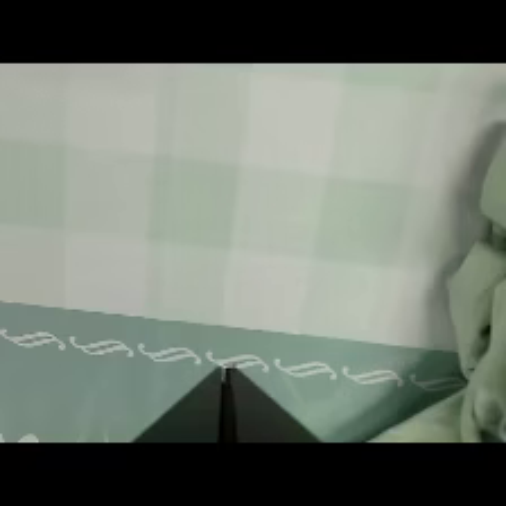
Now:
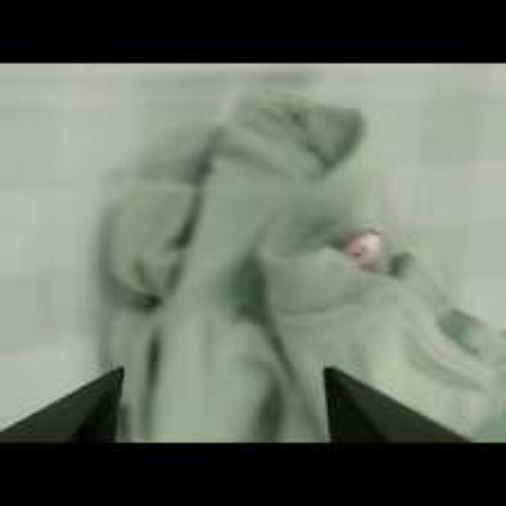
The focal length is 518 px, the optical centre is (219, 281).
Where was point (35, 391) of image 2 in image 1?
[315, 301]
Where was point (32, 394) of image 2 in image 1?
[313, 303]
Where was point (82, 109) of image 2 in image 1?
out of view
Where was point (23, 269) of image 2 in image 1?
[348, 173]
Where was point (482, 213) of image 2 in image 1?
out of view
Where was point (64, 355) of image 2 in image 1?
[355, 274]
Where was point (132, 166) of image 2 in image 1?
out of view
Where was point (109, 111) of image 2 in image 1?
out of view
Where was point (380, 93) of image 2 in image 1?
out of view
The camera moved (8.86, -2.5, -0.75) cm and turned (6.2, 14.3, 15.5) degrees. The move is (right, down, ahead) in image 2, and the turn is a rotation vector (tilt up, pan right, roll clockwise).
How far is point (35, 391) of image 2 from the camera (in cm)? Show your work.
In image 1: (315, 301)
Lens distortion: small
Corrected for the turn = (315, 301) rotated by (-6.2, -14.3, -15.5) degrees = (196, 348)
Disparity in x = 196 − 35 = 161 px
Pixels from centre = 196 − 219 = -23 px
Depth = (focal length × move right − pixels from centre × move ahead) / disparity = (518 × 8.86 − (-23) × (-0.75)) / 161 = (4589.48 − 17.25) / 161 = 4572.23 / 161 = 28.4 cm
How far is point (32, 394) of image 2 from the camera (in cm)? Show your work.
In image 1: (313, 303)
Lens distortion: small
Corrected for the turn = (313, 303) rotated by (-6.2, -14.3, -15.5) degrees = (194, 350)
Disparity in x = 194 − 32 = 162 px
Pixels from centre = 194 − 219 = -25 px
Depth = (focal length × move right − pixels from centre × move ahead) / disparity = (518 × 8.86 − (-25) × (-0.75)) / 162 = (4589.48 − 18.75) / 162 = 4570.73 / 162 = 28.2 cm
